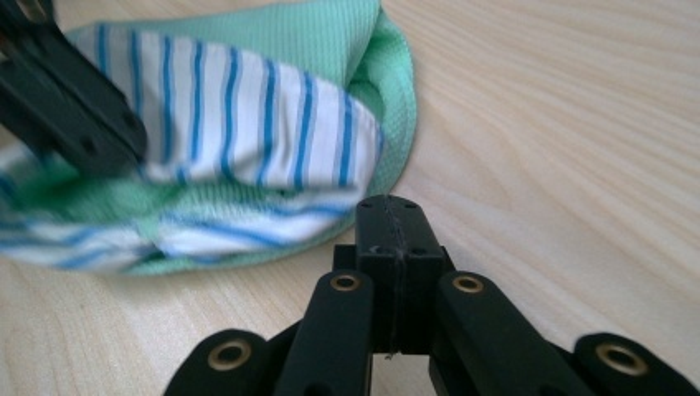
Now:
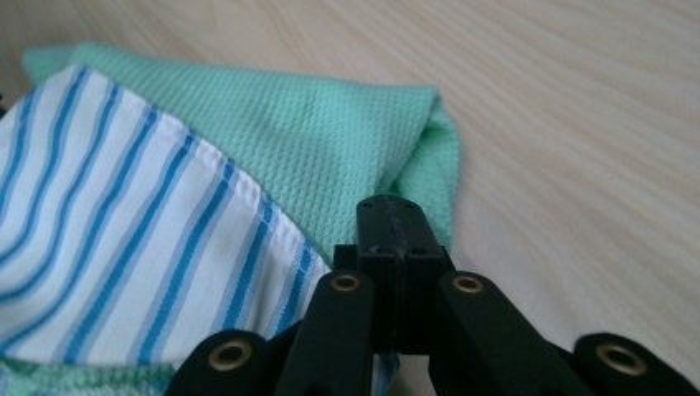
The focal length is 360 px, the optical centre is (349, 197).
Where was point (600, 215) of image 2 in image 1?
[537, 101]
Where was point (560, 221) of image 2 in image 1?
[508, 107]
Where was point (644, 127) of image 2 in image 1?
[570, 42]
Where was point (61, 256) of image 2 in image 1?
hidden
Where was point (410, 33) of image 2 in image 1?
out of view
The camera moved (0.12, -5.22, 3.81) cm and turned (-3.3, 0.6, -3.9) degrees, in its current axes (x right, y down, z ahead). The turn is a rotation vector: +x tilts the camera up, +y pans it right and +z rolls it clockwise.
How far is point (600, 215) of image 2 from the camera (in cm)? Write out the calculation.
In image 1: (537, 101)
Lens distortion: small
Without the rotation = (537, 101) rotated by (3.3, -0.6, 3.9) degrees = (542, 92)
Disparity in y = 92 - 215 = -123 px
Pixels from centre = 92 - 197 = -105 px
Depth = (focal length * move down - pixels from centre * move ahead) / disparity = (360 * (-5.22) - (-105) * 3.81) / (-123) = (-1879.2 - (-400.05)) / (-123) = -1479.15 / (-123) = 12.0 cm
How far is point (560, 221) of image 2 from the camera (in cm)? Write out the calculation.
In image 1: (508, 107)
Lens distortion: small
Without the rotation = (508, 107) rotated by (3.3, -0.6, 3.9) degrees = (512, 96)
Disparity in y = 96 - 221 = -125 px
Pixels from centre = 96 - 197 = -101 px
Depth = (focal length * move down - pixels from centre * move ahead) / disparity = (360 * (-5.22) - (-101) * 3.81) / (-125) = (-1879.2 - (-384.81)) / (-125) = -1494.39 / (-125) = 12.0 cm
